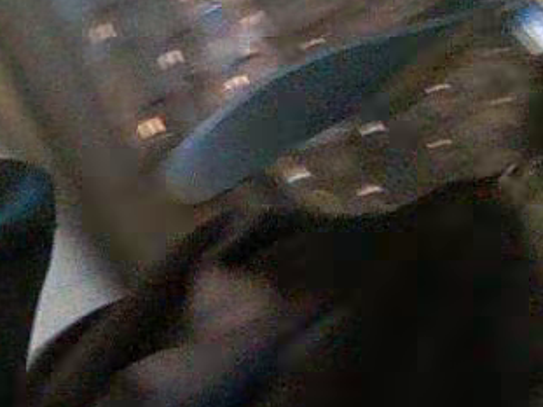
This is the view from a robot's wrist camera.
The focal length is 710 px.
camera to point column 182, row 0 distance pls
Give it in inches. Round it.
Its depth is about 15 in.
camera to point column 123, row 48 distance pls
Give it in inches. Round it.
Its depth is about 14 in.
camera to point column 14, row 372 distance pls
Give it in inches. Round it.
Its depth is about 3 in.
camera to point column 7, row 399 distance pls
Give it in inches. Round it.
Its depth is about 3 in.
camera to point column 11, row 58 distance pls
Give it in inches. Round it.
Its depth is about 12 in.
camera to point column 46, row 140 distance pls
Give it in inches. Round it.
Its depth is about 12 in.
